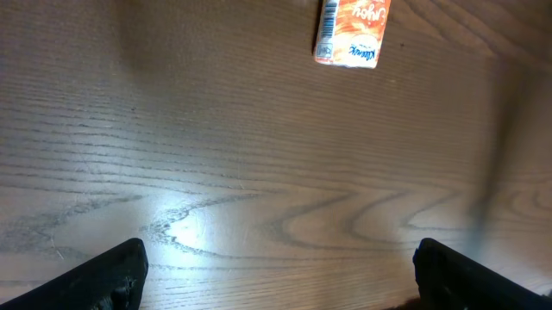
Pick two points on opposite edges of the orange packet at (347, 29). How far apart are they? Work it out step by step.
Actual span ≈ 5.3 cm
Endpoints: (319, 25), (382, 36)
Span in the image = √((382 − 319)² + (36 − 25)²) = 64 px
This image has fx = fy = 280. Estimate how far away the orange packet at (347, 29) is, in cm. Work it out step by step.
Distance from the camera = focal length × actual span ÷ span in the image = 280 × 5.3 ÷ 64 = 23.2 cm
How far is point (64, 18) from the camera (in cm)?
17.6
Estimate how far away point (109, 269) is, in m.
0.076
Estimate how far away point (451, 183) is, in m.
0.404
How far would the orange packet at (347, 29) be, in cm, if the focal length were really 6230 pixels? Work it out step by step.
Distance from the camera = focal length × actual span ÷ span in the image = 6230 × 5.3 ÷ 64 = 515.9 cm
